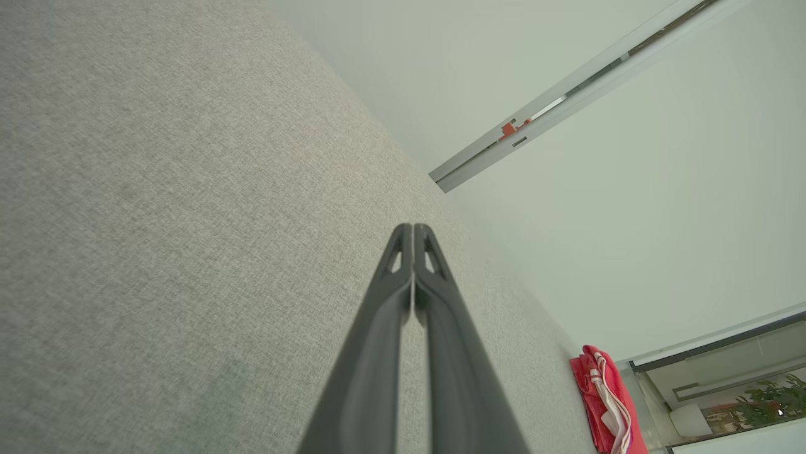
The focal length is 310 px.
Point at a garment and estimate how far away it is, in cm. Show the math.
Position in the image: (606, 396)
Edges: (586, 408), (629, 395)
Apparent span = √((629 − 586)² + (408 − 395)²) = 45 px
Real span ≈ 6.9 cm
Depth = focal length × real span ÷ apparent span = 310 × 6.9 ÷ 45 = 47.5 cm
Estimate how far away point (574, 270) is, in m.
0.925
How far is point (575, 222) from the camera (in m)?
0.834
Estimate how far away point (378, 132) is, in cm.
40.3
